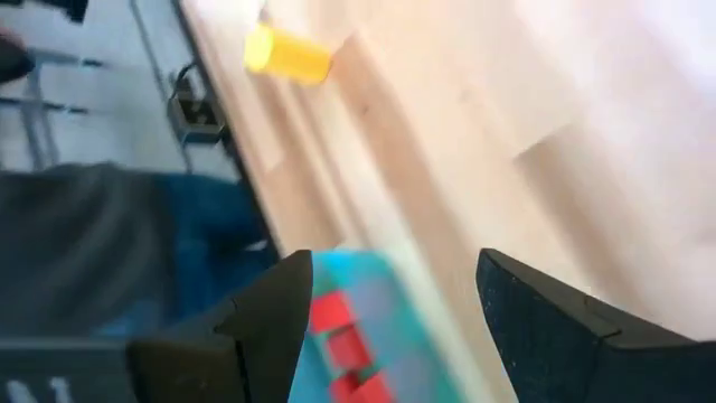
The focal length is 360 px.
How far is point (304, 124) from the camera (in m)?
0.328
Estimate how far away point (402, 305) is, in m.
0.262
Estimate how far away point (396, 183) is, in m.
0.272
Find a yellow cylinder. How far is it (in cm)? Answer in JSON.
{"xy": [280, 54], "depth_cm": 26.5}
